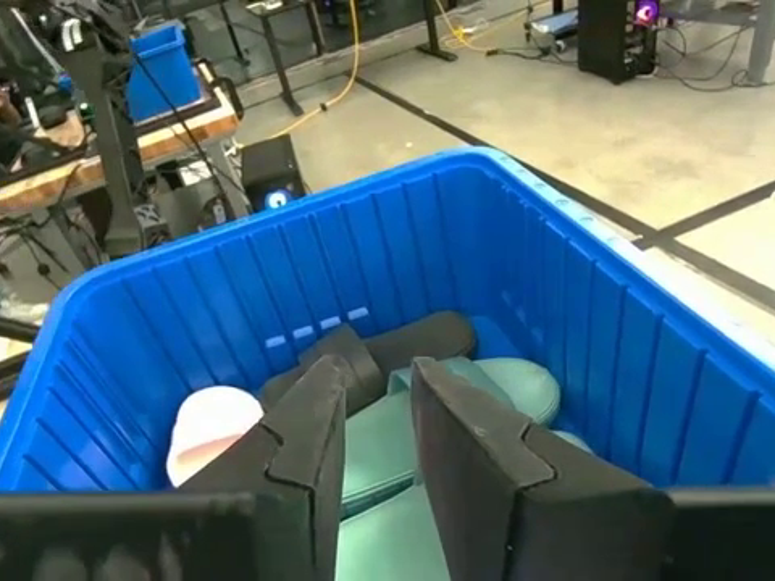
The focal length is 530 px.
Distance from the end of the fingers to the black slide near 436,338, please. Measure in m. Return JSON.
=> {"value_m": 0.415}
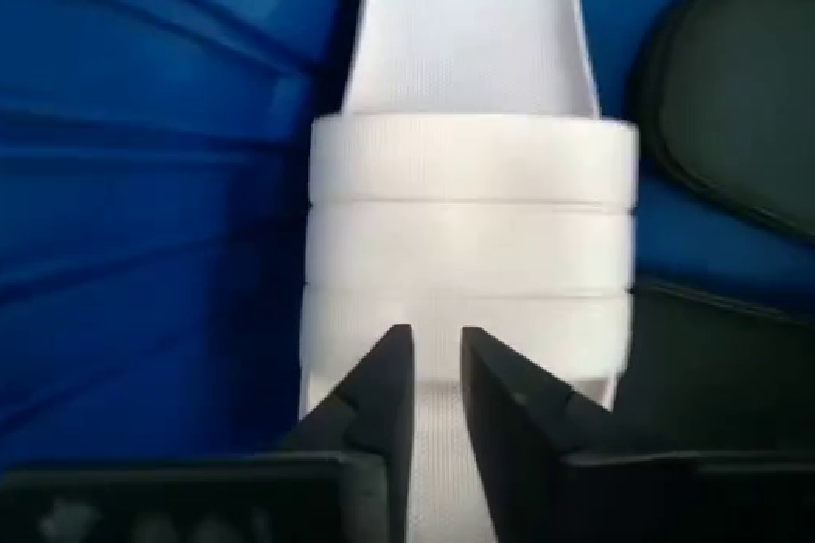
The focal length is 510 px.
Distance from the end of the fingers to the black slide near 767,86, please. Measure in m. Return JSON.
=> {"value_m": 0.169}
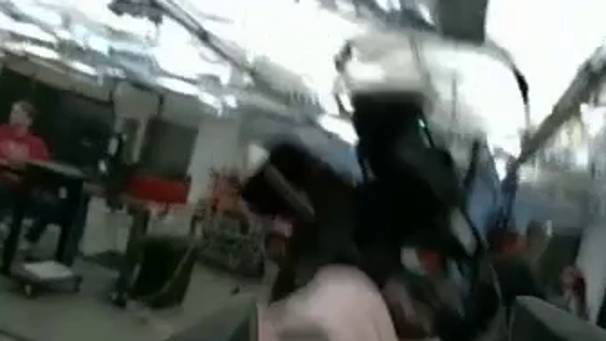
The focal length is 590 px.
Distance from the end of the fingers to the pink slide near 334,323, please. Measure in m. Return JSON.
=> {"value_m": 0.260}
